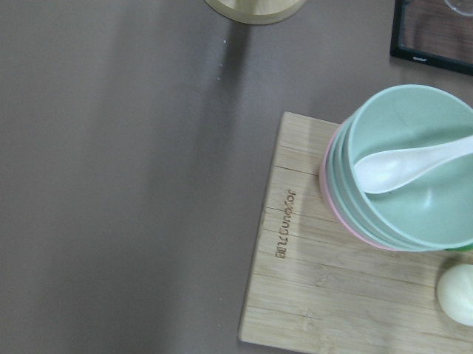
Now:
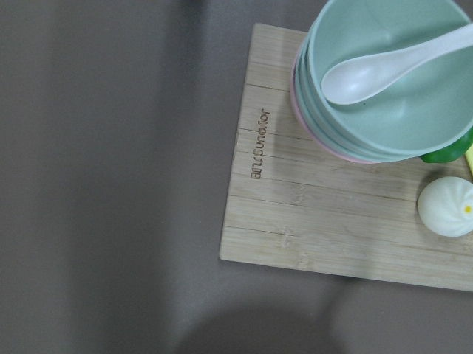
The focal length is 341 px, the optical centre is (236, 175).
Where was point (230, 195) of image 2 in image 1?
[254, 273]
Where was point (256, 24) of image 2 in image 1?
[285, 112]
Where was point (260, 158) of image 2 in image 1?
[285, 238]
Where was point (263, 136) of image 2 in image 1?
[289, 215]
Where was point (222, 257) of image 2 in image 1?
[241, 339]
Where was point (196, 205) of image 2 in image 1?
[219, 281]
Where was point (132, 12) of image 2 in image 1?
[173, 95]
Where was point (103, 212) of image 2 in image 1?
[125, 282]
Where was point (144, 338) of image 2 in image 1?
out of view
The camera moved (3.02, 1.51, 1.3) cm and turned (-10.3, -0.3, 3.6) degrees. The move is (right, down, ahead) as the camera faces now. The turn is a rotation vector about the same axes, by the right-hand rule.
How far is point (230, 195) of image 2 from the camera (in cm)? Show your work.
Match in image 1: (254, 273)
Lens distortion: small
Corrected for the turn = (254, 273) rotated by (10.3, 0.3, -3.6) degrees = (259, 208)
Shift in x = 259 - 230 = 29 px
Pixels from centre = 259 - 236 = 23 px
Depth = (focal length * move right - pixels from centre * move ahead) / shift = (341 * 3.02 - 23 * 1.3) / 29 = (1029.82 - 29.9) / 29 = 999.92 / 29 = 34.5 cm
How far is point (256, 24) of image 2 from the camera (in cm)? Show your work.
Match in image 1: (285, 112)
Lens distortion: small
Corrected for the turn = (285, 112) rotated by (10.3, 0.3, -3.6) degrees = (283, 42)
Shift in x = 283 - 256 = 27 px
Pixels from centre = 283 - 236 = 47 px
Depth = (focal length * move right - pixels from centre * move ahead) / shift = (341 * 3.02 - 47 * 1.3) / 27 = (1029.82 - 61.1) / 27 = 968.72 / 27 = 35.9 cm
